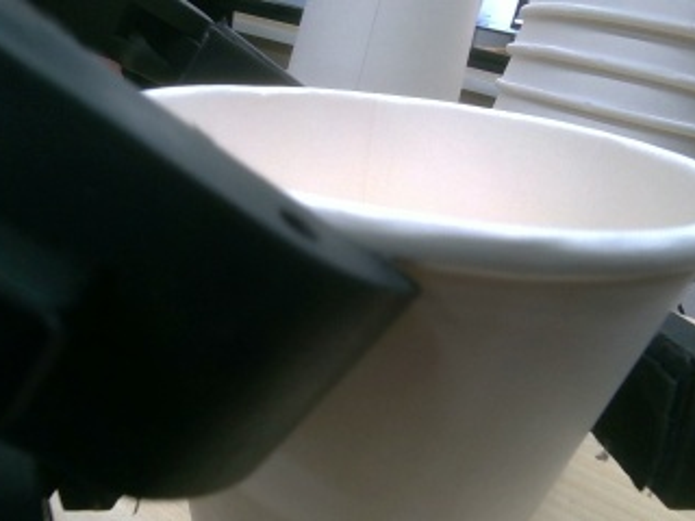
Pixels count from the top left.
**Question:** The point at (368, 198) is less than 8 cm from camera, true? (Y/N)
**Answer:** N.

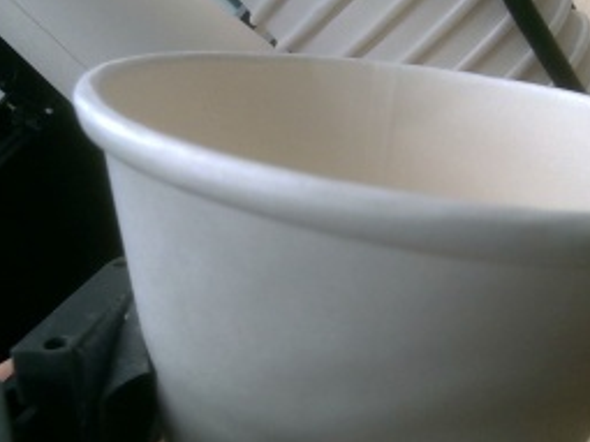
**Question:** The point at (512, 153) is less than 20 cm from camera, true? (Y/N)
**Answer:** Y.

